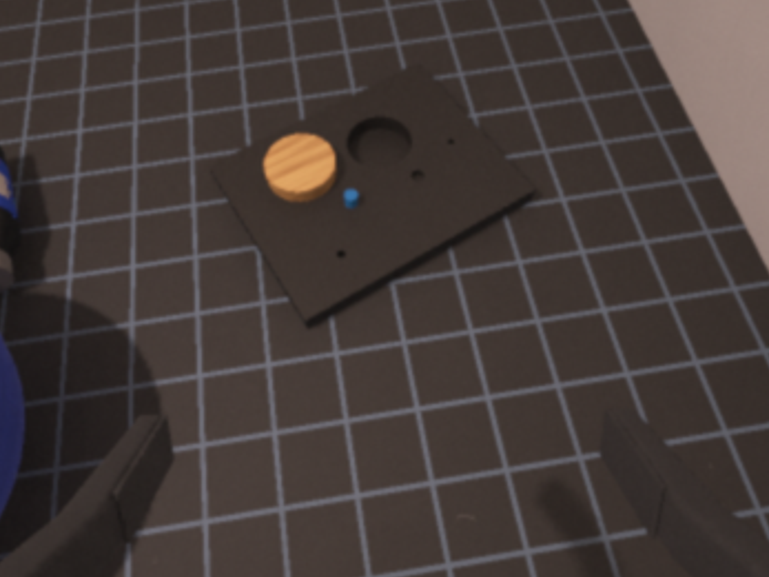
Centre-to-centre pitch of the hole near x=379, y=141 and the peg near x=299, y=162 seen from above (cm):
5
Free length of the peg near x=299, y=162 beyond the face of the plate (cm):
1
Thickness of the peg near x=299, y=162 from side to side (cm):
4
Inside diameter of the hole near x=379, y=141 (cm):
4
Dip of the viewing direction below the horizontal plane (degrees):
64
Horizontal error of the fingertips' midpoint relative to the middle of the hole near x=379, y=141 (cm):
22
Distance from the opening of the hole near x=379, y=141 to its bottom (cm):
1
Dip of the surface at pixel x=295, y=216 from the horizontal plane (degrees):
0
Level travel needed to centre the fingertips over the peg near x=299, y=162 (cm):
21
